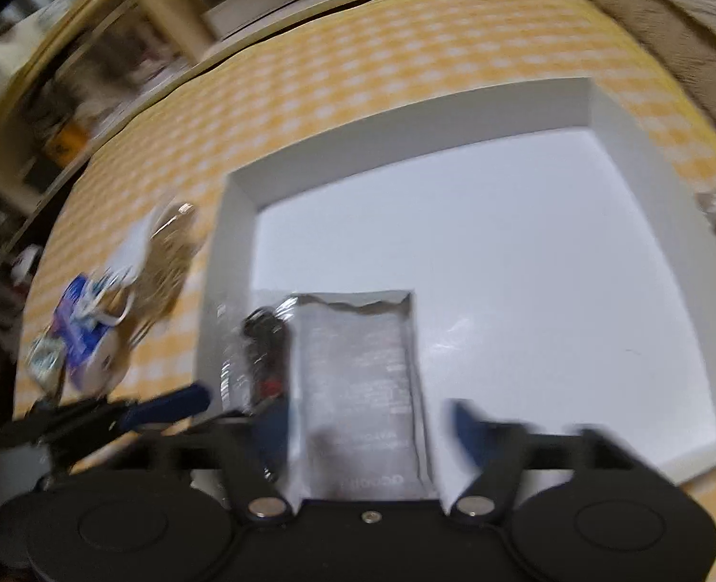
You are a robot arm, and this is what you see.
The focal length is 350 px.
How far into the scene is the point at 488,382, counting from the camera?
18.5 centimetres
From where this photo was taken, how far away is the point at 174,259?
30.8 centimetres
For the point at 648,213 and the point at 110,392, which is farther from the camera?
The point at 110,392
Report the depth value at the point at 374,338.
21.4 centimetres
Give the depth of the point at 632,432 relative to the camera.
14.1 centimetres
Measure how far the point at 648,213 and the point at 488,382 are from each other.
16.6 centimetres
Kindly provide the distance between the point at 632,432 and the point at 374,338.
16.6 centimetres
